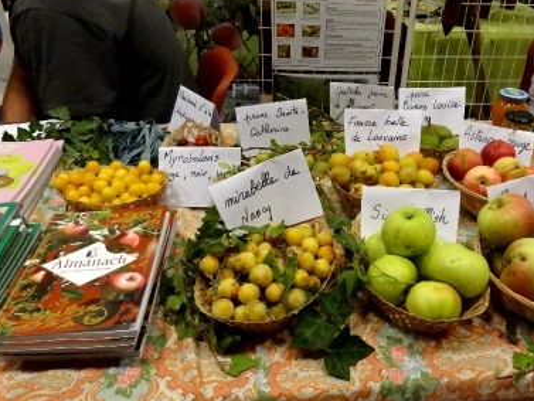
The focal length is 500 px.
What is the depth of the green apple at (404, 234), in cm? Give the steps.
Opposite edges: (380, 231), (435, 231)
Actual size ~ 9.0 cm
Size in the image = 435 - 380 = 55 px
Depth = focal length * actual size / size in the image = 500 * 9.0 / 55 = 81.8 cm
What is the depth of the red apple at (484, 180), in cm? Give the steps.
Opposite edges: (470, 190), (493, 167)
Actual size ~ 6.9 cm
Size in the image = sqrt((493 - 470)**2 + (190 - 167)**2) = 33 px
Depth = focal length * actual size / size in the image = 500 * 6.9 / 33 = 104.5 cm
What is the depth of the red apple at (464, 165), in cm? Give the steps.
Opposite edges: (450, 175), (479, 152)
Actual size ~ 8.2 cm
Size in the image = sqrt((479 - 450)**2 + (175 - 152)**2) = 37 px
Depth = focal length * actual size / size in the image = 500 * 8.2 / 37 = 110.8 cm
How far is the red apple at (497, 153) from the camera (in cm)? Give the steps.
Opposite edges: (481, 157), (513, 146)
Actual size ~ 7.9 cm
Size in the image = sqrt((513 - 481)**2 + (157 - 146)**2) = 34 px
Depth = focal length * actual size / size in the image = 500 * 7.9 / 34 = 116.2 cm
